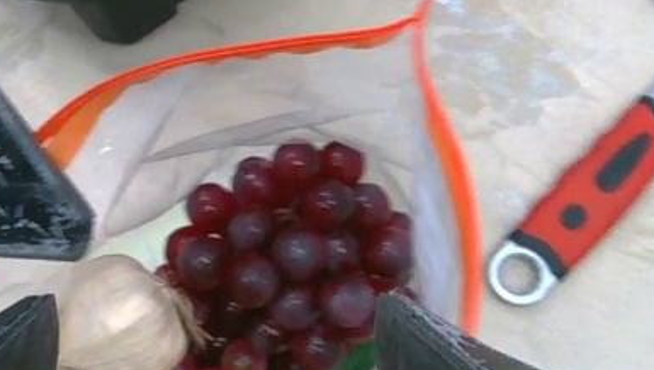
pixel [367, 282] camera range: 29.4 cm
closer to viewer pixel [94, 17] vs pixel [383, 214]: Pixel [383, 214]
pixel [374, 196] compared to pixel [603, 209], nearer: Pixel [374, 196]
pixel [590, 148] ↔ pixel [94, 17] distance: 28.4 cm
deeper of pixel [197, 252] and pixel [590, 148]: Pixel [590, 148]
